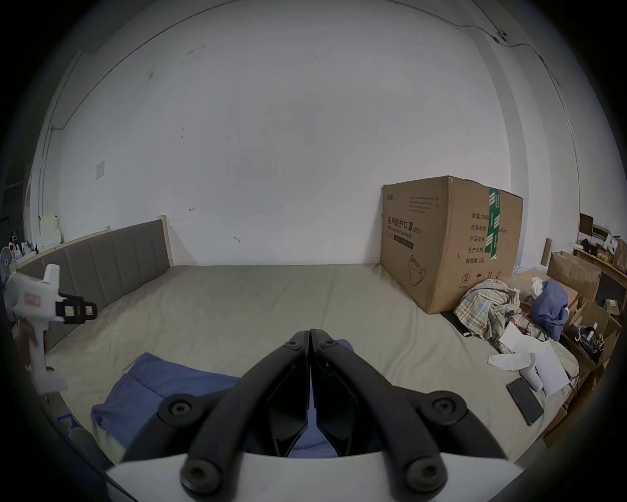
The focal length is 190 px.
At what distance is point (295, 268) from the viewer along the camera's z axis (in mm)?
1077

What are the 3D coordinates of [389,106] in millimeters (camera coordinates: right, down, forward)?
(476, -907, 864)

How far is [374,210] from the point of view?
1071 mm

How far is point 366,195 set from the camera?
104.6 cm

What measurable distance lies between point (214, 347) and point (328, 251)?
84.1 cm

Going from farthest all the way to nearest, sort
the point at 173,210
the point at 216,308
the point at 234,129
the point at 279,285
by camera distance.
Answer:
the point at 173,210, the point at 234,129, the point at 279,285, the point at 216,308

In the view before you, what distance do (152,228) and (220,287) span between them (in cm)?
70.6

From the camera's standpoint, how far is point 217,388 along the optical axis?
30.7cm

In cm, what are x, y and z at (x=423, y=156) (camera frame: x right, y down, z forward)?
(69.7, -60.5, 94.7)

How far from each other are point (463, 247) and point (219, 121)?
1450mm

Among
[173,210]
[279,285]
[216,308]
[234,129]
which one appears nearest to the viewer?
[216,308]

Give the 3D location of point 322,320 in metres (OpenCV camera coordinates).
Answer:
(0.029, 0.230, 0.593)

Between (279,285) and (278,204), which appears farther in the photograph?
(278,204)

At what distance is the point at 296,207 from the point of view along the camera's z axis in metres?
1.068

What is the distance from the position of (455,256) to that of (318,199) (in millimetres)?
775

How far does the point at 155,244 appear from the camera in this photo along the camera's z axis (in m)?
0.951

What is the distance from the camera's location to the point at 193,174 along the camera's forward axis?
39.37 inches

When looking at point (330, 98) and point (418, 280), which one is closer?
point (418, 280)

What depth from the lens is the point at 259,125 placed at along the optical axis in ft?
3.038

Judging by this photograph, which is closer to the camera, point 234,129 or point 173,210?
point 234,129

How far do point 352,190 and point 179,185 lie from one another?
3.825ft

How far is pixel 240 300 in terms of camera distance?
71.6 centimetres

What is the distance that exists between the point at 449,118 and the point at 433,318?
1.322 metres
